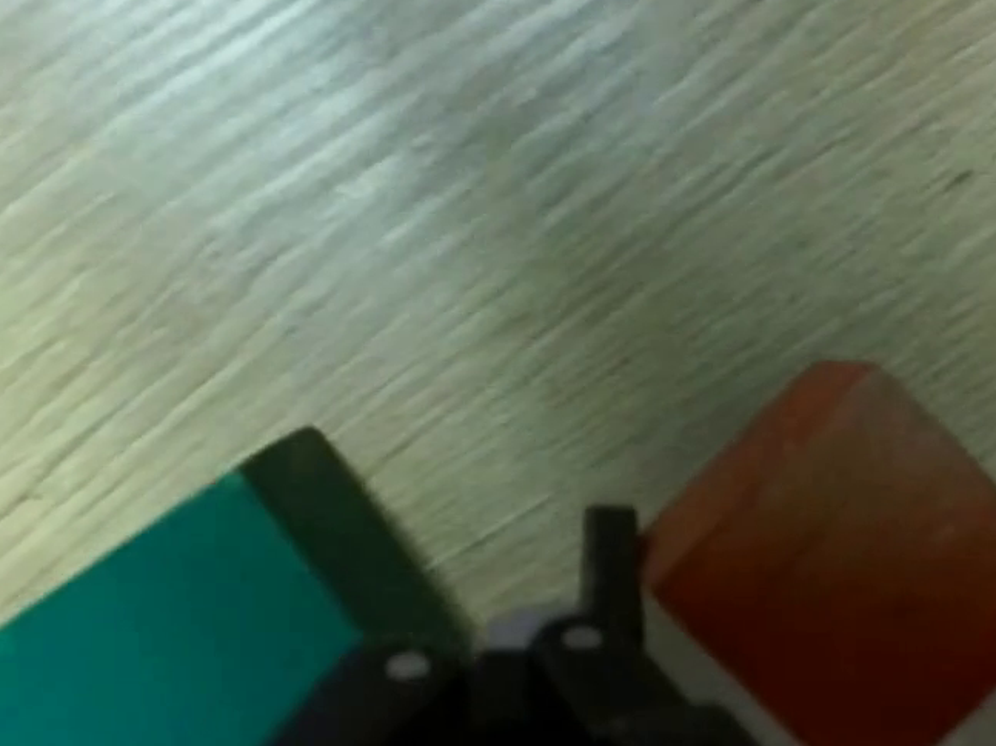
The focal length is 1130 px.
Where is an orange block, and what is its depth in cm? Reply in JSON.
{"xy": [855, 569], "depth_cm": 14.2}
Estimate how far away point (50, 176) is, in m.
0.187
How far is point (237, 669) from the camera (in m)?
0.148
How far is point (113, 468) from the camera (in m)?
0.194
